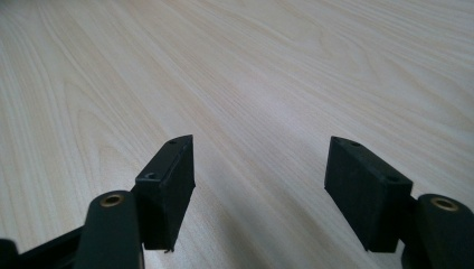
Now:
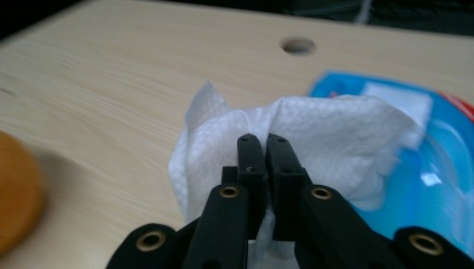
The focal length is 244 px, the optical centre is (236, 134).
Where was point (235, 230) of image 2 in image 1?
on the gripper
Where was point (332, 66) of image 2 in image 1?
out of view
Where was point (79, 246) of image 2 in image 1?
[276, 103]
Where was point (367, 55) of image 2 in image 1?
out of view
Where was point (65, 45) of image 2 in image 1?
out of view
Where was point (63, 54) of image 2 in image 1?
out of view
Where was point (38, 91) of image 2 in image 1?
out of view
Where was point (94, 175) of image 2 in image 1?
[283, 39]
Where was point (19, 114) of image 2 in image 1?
out of view
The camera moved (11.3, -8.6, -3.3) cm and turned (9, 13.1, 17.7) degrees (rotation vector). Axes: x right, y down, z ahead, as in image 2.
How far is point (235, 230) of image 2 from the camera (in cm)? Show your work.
In image 1: it moves with the camera, so can't triangulate
Estimated depth ≈ 5.5 cm
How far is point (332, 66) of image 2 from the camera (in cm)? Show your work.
In image 1: out of view, so can't triangulate
Estimated depth ≈ 30.9 cm
